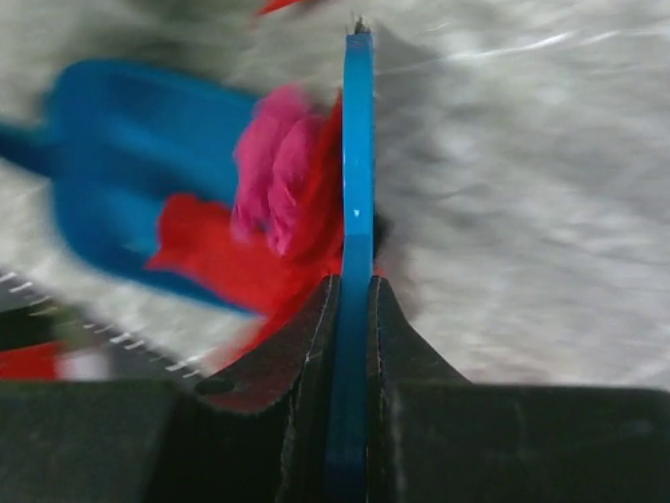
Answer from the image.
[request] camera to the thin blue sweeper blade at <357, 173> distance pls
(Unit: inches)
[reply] 5.2 in.
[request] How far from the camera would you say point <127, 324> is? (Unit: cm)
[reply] That's 35.1 cm.
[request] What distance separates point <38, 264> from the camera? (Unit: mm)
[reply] Approximately 351 mm.
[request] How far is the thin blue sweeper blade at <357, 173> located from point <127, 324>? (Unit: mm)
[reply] roughly 267 mm
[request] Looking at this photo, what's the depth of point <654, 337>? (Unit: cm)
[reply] Close to 22.7 cm.
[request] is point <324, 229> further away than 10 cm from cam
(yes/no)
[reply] Yes
